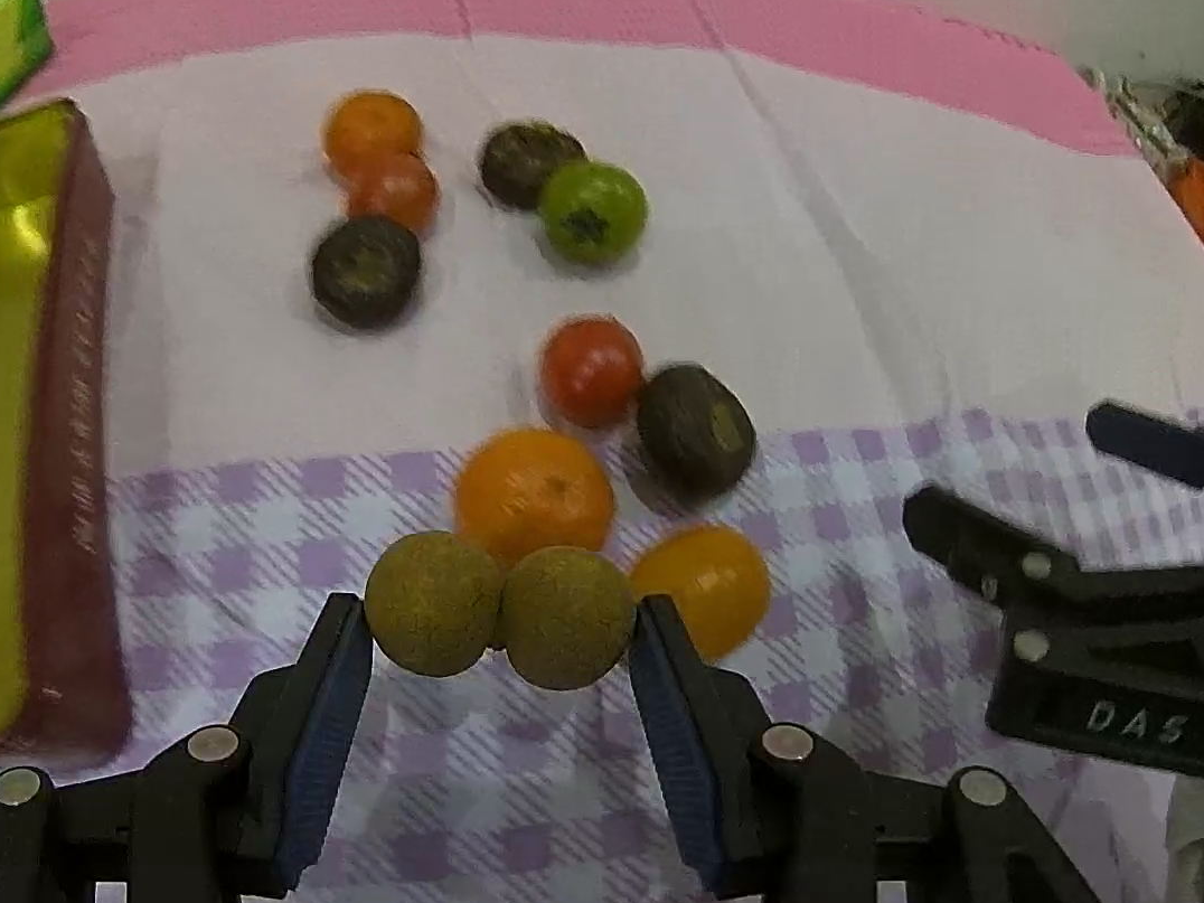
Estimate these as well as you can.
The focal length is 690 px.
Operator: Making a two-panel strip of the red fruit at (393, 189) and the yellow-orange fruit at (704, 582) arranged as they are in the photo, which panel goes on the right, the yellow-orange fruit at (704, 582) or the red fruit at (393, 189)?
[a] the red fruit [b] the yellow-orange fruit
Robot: b
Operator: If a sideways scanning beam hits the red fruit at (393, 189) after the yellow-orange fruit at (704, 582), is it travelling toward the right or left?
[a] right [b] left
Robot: b
